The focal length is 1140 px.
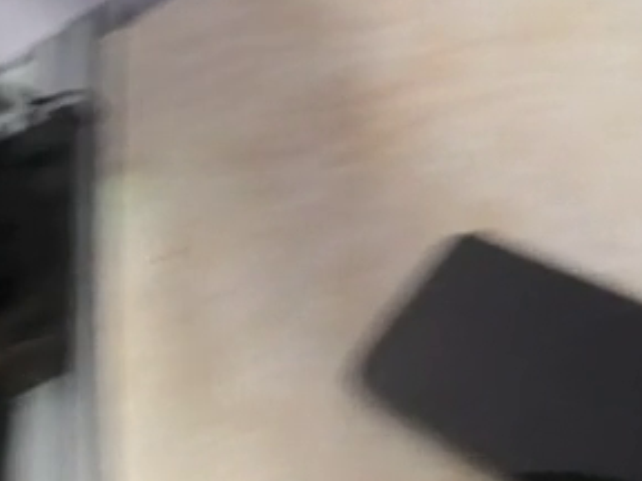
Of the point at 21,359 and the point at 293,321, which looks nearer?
the point at 21,359

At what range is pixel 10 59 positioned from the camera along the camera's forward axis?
2.496 feet

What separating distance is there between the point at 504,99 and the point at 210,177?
150 mm

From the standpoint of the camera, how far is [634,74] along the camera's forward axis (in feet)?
1.381

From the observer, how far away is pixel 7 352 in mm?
238

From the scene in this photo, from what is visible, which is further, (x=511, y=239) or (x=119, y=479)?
(x=119, y=479)

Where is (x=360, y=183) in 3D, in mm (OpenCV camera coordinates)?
(16, -23, 468)

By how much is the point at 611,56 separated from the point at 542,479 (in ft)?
0.613

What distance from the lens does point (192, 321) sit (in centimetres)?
46.8

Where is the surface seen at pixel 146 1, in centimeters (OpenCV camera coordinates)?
(-11.6, -15.7, 73.6)

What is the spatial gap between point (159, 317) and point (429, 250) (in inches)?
5.02

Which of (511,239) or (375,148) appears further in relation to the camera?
(375,148)

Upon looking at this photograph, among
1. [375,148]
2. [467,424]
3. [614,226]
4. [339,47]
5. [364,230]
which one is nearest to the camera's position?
[467,424]

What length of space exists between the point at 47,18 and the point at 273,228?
344 millimetres

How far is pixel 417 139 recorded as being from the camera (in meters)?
0.466

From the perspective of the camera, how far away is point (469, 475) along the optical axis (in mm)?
348

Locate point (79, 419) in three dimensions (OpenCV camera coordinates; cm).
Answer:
(-9.9, 7.4, 46.1)

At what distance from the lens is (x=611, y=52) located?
436mm

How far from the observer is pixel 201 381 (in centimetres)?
44.1

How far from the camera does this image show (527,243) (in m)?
0.396

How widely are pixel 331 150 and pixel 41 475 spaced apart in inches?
7.19

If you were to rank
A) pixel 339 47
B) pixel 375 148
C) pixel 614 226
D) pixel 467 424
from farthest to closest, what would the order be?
pixel 339 47 → pixel 375 148 → pixel 614 226 → pixel 467 424
